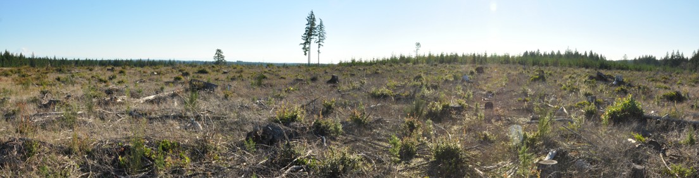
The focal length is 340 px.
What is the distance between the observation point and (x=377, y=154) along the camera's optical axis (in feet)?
16.8

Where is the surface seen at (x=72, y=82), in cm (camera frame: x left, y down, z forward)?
(1161, -28, 1425)

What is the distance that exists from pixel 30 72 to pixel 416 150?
2552cm

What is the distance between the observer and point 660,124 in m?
6.42

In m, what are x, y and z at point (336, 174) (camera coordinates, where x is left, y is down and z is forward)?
(0.16, 1.05, 4.17)

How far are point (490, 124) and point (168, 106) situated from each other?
735 centimetres

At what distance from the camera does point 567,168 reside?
4.36 metres

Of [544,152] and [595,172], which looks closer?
[595,172]

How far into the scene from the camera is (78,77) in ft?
53.5

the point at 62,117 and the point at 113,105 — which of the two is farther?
the point at 113,105

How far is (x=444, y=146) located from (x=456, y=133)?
206 centimetres

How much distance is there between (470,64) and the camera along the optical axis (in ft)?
90.7

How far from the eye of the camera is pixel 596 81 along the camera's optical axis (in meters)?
15.7

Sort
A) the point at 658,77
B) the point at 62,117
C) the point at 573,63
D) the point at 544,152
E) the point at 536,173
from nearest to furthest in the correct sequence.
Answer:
the point at 536,173 → the point at 544,152 → the point at 62,117 → the point at 658,77 → the point at 573,63

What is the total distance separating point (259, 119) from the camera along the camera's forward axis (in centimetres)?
672

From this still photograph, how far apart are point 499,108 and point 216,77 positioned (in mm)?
15163

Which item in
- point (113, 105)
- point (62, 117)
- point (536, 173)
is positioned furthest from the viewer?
point (113, 105)

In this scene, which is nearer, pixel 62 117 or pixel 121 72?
pixel 62 117

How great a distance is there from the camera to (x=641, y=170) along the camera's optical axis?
398cm

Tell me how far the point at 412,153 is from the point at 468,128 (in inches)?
88.3

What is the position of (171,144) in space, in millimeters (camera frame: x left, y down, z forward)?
(2478, 779, 4727)

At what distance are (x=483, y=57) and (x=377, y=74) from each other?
15314 millimetres

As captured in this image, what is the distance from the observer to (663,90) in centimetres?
1317
